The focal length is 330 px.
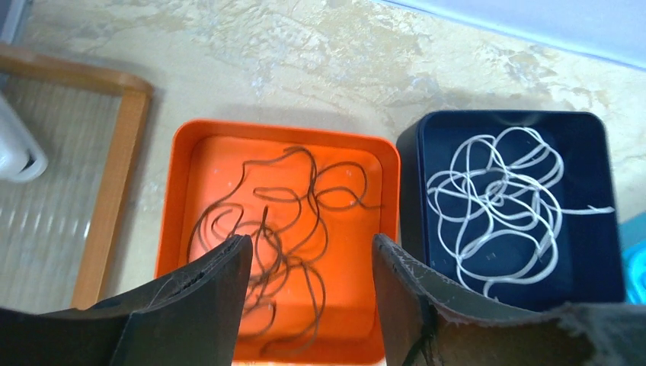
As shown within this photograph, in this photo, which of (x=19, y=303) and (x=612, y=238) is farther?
(x=612, y=238)

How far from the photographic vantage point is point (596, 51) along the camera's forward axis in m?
0.377

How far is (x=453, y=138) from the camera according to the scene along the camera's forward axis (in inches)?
13.32

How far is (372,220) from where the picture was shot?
31.9 cm

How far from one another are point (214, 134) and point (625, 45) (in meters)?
0.461

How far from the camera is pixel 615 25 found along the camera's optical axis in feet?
1.126

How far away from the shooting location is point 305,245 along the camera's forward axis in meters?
0.308

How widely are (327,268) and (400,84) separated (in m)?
0.201

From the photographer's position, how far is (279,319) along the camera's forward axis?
11.76 inches

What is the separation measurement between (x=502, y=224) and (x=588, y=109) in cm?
17.6

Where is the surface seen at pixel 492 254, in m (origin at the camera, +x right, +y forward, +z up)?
(0.167, 0.331, -0.069)

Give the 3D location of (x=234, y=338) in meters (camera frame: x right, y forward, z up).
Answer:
(-0.035, 0.120, -0.056)

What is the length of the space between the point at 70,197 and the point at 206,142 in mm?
126

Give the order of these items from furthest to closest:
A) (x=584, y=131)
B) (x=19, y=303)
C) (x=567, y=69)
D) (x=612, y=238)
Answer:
1. (x=567, y=69)
2. (x=584, y=131)
3. (x=612, y=238)
4. (x=19, y=303)

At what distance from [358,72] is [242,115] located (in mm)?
126

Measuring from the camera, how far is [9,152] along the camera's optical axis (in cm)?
23.8

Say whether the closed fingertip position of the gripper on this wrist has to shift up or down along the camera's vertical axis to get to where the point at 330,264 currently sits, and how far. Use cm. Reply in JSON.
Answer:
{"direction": "down", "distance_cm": 4.9}

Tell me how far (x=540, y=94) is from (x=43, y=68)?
0.480m

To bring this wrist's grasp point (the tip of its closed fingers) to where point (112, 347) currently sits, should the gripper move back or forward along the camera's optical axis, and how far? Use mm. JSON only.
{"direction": "back", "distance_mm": 96}

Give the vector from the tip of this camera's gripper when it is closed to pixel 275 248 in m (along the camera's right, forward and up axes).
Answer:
(-0.041, 0.156, -0.033)

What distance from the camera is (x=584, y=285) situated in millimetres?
323

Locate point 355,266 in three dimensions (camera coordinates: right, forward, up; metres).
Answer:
(0.026, 0.313, -0.077)

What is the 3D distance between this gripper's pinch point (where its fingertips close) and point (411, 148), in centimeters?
17.5

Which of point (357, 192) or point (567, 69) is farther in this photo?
point (567, 69)

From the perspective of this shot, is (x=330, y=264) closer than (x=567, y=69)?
Yes

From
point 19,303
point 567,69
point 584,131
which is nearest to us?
point 19,303

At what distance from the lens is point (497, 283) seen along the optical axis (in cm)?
32.7
